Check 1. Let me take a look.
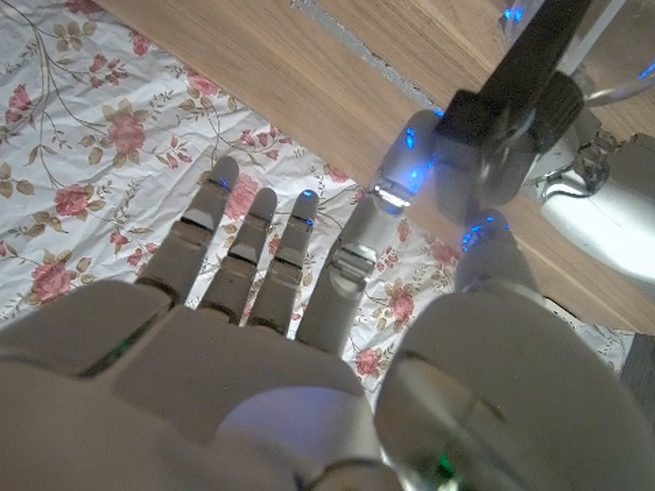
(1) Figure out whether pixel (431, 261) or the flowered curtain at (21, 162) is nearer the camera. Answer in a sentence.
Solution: From the camera's viewpoint, the closer of the flowered curtain at (21, 162) and pixel (431, 261) is the flowered curtain at (21, 162).
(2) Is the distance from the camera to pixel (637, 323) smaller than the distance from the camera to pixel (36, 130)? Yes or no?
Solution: No
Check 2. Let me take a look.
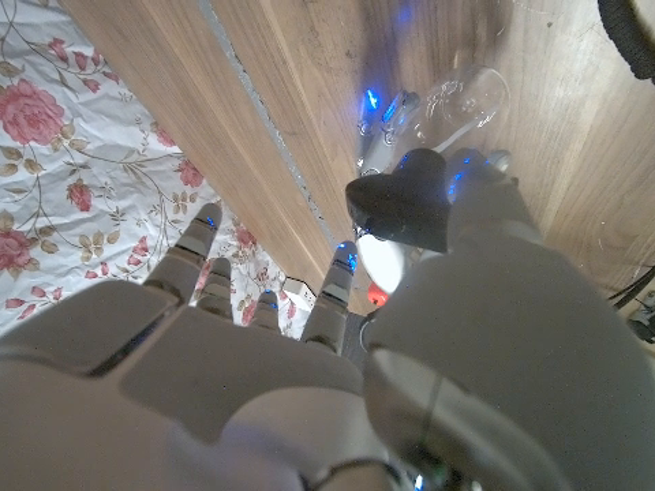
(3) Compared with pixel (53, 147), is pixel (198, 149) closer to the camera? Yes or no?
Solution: No
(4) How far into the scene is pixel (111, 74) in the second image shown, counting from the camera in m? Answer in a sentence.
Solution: Looking through the camera, pixel (111, 74) in the second image shown is about 0.468 m away.
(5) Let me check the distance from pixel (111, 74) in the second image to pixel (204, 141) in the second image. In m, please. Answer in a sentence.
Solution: The direct distance between pixel (111, 74) in the second image and pixel (204, 141) in the second image works out to 0.165 m.
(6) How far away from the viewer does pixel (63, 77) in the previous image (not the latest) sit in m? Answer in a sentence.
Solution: The range from the camera to pixel (63, 77) in the previous image (not the latest) is 0.433 m.
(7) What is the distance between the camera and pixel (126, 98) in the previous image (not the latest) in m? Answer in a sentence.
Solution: The depth at pixel (126, 98) in the previous image (not the latest) is 0.463 m.
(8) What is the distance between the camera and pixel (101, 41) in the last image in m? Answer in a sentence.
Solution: Looking through the camera, pixel (101, 41) in the last image is about 0.426 m away.
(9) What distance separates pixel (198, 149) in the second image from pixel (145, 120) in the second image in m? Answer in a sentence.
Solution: The distance separating pixel (198, 149) in the second image and pixel (145, 120) in the second image is roughly 0.098 m.
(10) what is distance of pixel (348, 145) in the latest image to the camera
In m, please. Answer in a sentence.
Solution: From the lens, pixel (348, 145) in the latest image is about 0.420 m away.
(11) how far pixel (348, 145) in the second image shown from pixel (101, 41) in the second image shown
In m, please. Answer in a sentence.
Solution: The distance of pixel (348, 145) in the second image shown from pixel (101, 41) in the second image shown is about 0.390 m.
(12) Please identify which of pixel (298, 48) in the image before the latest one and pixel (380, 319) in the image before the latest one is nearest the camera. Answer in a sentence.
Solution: Of pixel (380, 319) in the image before the latest one and pixel (298, 48) in the image before the latest one, the one nearer the lens is pixel (298, 48) in the image before the latest one.
